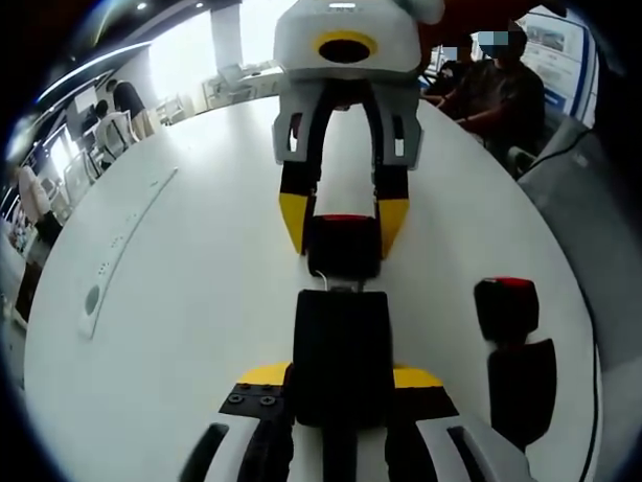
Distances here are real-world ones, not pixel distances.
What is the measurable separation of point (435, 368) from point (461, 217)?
16.3 centimetres

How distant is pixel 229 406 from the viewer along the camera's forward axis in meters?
0.062

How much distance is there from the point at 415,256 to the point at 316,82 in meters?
0.157

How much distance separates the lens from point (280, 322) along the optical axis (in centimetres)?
14.7

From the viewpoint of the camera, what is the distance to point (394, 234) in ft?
0.492

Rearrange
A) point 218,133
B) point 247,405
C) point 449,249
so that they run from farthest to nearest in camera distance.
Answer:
point 218,133 > point 449,249 > point 247,405

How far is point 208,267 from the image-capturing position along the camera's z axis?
18.3cm

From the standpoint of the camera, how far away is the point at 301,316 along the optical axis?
4.41 inches

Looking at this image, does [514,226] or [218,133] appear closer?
[514,226]

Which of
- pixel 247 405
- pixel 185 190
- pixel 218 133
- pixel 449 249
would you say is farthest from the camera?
pixel 218 133

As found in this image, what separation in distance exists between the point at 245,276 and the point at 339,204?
116 mm

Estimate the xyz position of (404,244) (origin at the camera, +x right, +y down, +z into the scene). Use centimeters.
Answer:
(7.3, 0.2, 18.6)

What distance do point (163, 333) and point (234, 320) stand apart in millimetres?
73

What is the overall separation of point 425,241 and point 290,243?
12.2 cm

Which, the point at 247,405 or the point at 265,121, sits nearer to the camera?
the point at 247,405

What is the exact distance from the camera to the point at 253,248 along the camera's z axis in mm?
193

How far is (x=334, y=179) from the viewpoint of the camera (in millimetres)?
255

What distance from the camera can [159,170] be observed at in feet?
1.140

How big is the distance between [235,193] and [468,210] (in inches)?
10.84

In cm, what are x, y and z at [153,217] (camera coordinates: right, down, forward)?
(-23.5, -3.8, 24.4)

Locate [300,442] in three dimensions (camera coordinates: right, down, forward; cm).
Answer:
(-1.5, 12.0, 9.2)

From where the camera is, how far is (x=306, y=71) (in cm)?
11.5

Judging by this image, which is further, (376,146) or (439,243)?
(439,243)
